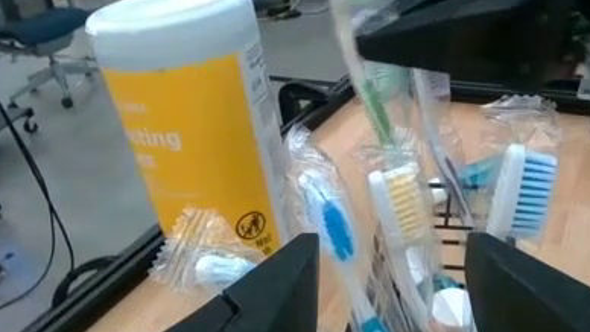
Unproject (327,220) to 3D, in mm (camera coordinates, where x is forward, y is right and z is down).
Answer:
(144, 10, 16)

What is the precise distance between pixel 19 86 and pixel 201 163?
3.649 metres

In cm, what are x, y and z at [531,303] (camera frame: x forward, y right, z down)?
(7.2, 3.6, 2.1)

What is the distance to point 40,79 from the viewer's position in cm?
342.7

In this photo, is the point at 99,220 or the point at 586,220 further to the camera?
the point at 99,220

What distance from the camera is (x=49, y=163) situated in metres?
2.600

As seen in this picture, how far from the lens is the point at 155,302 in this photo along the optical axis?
1.312 feet

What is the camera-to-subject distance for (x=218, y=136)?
325 millimetres

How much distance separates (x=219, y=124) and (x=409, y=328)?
19.0cm

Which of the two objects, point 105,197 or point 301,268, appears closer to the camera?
point 301,268

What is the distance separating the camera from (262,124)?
34.3 centimetres

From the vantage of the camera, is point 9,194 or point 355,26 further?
point 9,194

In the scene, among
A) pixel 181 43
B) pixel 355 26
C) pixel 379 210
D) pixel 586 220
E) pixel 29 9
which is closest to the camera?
pixel 379 210

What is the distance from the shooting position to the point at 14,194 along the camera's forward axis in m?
2.401

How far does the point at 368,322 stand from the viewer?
0.568 ft

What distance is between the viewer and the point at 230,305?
0.073 meters

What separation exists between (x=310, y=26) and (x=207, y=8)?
3737mm

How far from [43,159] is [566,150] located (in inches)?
106.02

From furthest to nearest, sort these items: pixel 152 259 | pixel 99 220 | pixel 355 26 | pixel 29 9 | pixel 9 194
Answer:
pixel 29 9
pixel 9 194
pixel 99 220
pixel 152 259
pixel 355 26

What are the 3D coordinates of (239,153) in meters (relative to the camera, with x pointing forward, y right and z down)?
(0.337, -0.036, -0.009)

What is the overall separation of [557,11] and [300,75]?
291.6cm

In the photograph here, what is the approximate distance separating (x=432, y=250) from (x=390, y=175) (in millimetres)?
36

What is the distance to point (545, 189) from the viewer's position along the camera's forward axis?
5.72 inches
